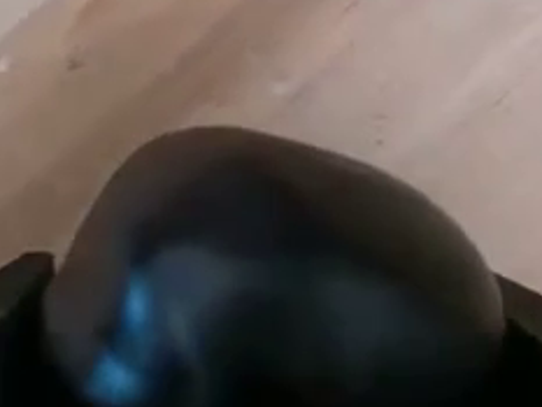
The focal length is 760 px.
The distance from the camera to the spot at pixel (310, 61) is 10.8 centimeters.
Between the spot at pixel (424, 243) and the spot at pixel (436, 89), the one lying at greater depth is the spot at pixel (436, 89).
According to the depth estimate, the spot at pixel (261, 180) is 8.2 centimeters from the camera.
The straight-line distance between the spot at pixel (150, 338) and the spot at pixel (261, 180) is 2.1 centimeters.
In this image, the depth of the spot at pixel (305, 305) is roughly 7.6 centimeters.
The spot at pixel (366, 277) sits 7.8 centimeters from the camera.
